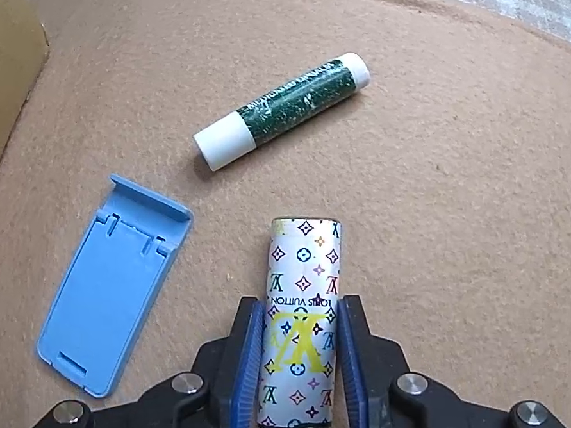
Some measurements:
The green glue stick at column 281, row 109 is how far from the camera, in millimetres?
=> It's 139 millimetres away.
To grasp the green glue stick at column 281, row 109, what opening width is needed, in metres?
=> Maybe 0.016 metres.
